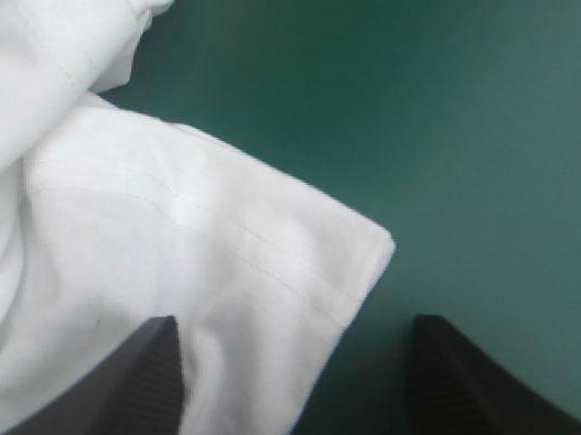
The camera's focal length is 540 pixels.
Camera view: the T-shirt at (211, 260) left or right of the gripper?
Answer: left
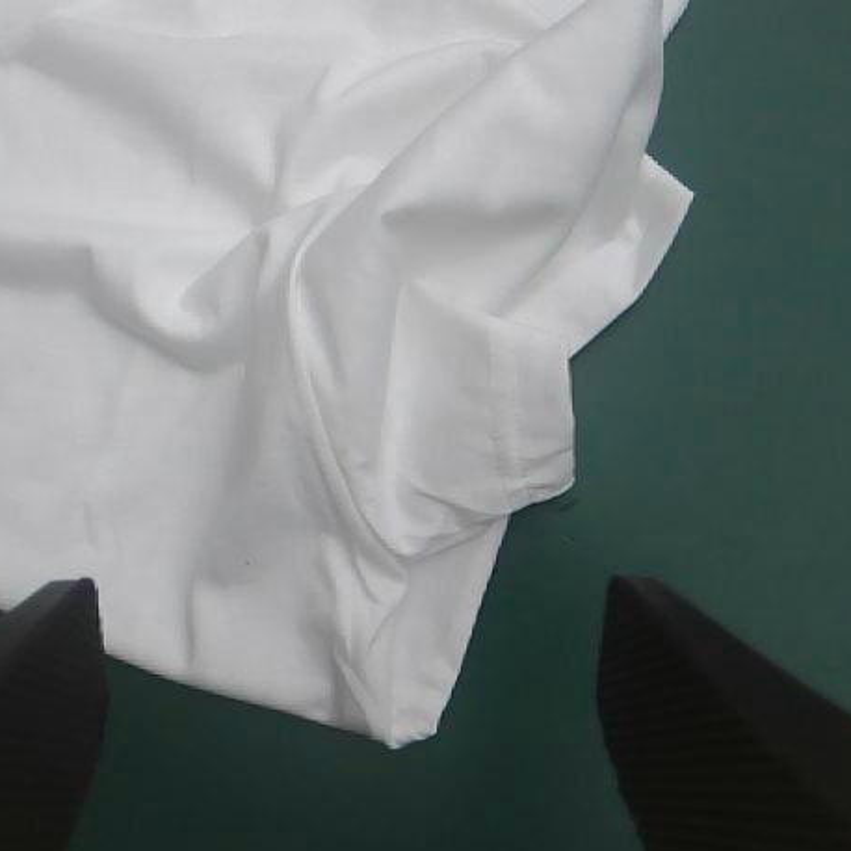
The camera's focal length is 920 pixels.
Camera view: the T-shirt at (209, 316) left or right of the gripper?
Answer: left
